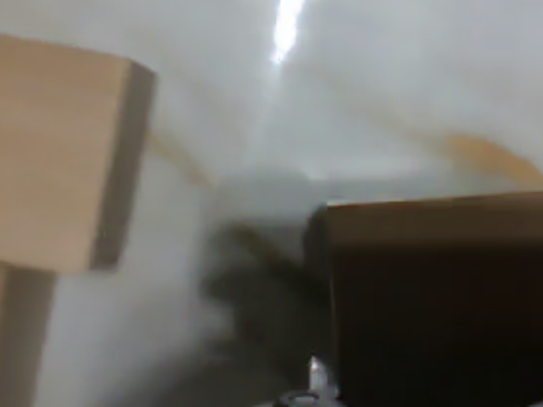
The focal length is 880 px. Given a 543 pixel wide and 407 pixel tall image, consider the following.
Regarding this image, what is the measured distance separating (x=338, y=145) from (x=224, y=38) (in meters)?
0.05

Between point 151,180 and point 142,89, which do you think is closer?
point 142,89

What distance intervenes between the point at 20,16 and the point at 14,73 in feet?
0.20

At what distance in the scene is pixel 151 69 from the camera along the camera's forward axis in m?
0.28

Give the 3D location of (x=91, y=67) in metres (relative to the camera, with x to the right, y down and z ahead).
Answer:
(-0.046, -0.035, 0.225)

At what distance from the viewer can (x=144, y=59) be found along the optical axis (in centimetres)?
28.2

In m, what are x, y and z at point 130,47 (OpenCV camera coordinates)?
(-0.045, -0.050, 0.282)

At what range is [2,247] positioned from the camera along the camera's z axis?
232mm

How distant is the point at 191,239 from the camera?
29.0 centimetres

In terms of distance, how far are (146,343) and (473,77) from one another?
13.7 centimetres

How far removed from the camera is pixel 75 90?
0.743ft

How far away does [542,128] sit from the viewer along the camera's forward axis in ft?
0.93

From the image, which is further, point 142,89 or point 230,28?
point 230,28

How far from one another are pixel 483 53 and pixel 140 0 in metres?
0.11

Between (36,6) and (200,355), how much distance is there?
0.406 ft

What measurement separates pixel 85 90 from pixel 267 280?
0.316 feet

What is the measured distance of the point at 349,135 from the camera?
0.28 meters

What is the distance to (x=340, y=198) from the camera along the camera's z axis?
28.7cm

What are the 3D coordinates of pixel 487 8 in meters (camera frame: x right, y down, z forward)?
(0.069, -0.062, 0.279)

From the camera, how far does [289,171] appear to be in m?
0.29
